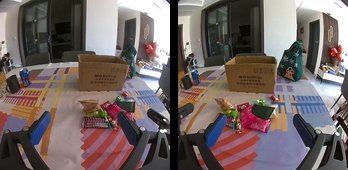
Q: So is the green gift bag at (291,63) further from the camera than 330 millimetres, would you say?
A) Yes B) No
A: A
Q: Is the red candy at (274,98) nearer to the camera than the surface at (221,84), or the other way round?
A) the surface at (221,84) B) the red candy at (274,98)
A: B
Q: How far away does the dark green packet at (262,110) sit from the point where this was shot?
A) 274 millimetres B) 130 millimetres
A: A
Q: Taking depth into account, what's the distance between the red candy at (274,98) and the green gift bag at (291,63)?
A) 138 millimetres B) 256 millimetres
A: B
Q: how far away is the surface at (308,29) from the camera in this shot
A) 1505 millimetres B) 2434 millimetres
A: B
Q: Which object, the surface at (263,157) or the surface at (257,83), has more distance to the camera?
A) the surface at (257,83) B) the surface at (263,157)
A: A
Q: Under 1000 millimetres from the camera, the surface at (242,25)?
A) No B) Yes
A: A
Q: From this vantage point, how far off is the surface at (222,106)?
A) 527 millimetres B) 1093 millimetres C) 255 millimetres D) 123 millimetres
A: C
